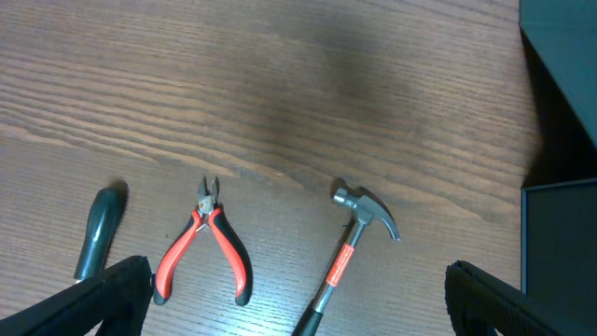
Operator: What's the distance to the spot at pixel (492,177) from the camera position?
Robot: about 275 millimeters
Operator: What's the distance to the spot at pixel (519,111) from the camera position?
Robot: about 285 millimeters
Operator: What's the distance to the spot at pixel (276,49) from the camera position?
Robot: about 292 millimeters
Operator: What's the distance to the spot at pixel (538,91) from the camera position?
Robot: about 288 millimeters
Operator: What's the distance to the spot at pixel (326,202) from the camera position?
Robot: about 270 millimeters
